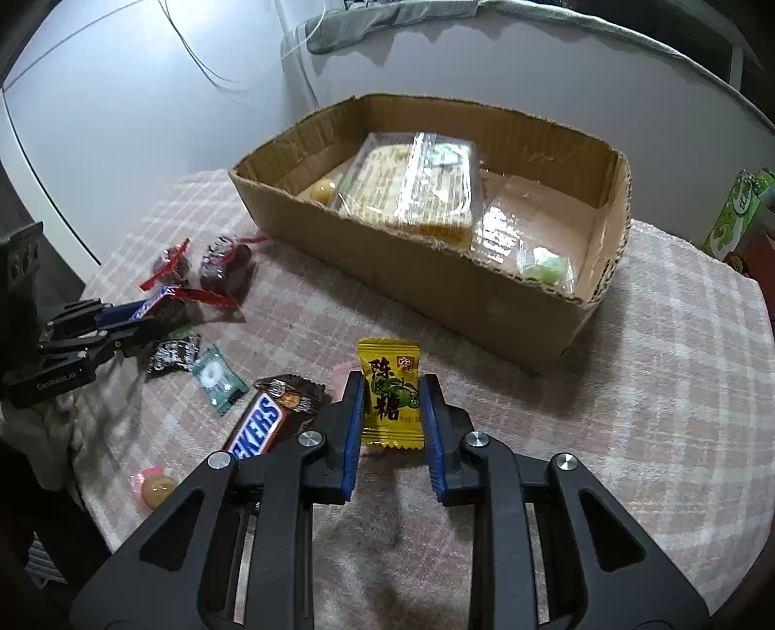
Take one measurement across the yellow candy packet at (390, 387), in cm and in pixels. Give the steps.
Actual span ~ 4.9 cm
Endpoints: (388, 338), (393, 448)
Span in pixels = sqrt((393 - 388)**2 + (448 - 338)**2) = 110 px
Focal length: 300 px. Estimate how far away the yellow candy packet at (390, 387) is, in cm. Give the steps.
Depth = focal length * actual span / span in pixels = 300 * 4.9 / 110 = 13.4 cm
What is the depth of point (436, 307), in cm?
14.6
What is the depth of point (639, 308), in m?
0.14
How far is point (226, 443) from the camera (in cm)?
11.7
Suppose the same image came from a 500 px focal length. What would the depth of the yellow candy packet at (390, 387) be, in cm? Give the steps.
Depth = focal length * actual span / span in pixels = 500 * 4.9 / 110 = 22.3 cm
